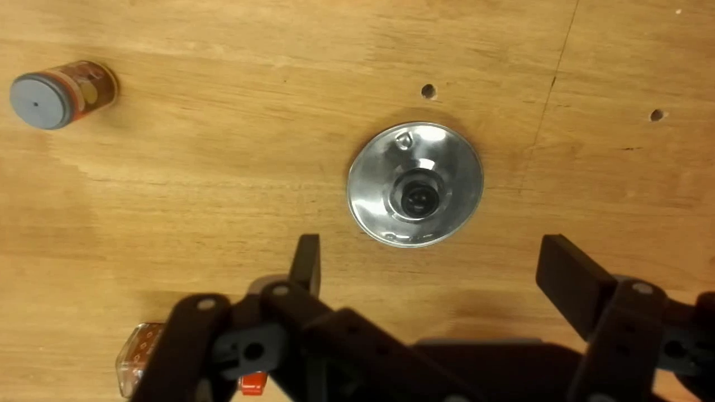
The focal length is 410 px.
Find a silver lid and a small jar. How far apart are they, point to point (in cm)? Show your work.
Silver lid: pixel (385, 161), depth ≈ 27.1 cm
Small jar: pixel (84, 92), depth ≈ 21.7 cm
Offset in the image plane ≈ 16.6 cm
Depth offset = 27.1 - 21.7 = 5.4 cm
Total distance = √(offset in the image plane² + depth offset²) = √(16.6² + 5.4²) = 17.5 cm
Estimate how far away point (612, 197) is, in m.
0.307
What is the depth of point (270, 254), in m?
0.313
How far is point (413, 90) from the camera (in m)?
0.264
